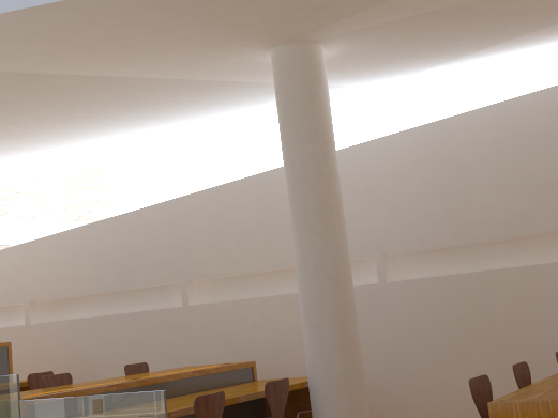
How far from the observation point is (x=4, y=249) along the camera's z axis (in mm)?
11200

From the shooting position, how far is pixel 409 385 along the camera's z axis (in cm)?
885

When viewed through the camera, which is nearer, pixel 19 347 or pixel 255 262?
pixel 255 262

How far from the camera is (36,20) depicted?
6547mm

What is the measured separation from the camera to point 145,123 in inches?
383

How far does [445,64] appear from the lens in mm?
8558

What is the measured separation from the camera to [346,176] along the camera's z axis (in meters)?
9.25

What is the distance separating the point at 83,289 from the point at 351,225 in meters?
3.32

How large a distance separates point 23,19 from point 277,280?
424cm

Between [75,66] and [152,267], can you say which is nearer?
[75,66]

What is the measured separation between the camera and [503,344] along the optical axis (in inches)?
334

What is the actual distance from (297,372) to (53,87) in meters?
3.61

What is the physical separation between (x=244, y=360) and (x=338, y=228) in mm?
2796

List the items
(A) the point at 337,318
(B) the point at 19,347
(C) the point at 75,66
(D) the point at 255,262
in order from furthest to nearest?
(B) the point at 19,347, (D) the point at 255,262, (C) the point at 75,66, (A) the point at 337,318

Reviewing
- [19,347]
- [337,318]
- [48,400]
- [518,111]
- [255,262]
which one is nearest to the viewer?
[48,400]

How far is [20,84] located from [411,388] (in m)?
4.46

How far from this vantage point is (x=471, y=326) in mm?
8618

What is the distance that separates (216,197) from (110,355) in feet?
7.09

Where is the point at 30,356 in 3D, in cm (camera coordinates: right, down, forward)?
(-287, 171, 1091)

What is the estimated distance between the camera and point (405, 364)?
29.1 feet

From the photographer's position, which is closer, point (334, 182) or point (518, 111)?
point (334, 182)

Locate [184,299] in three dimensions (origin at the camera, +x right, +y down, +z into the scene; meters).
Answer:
(-0.99, 0.96, 10.00)

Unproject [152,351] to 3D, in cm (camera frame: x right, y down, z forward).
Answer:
(-135, 152, 1015)
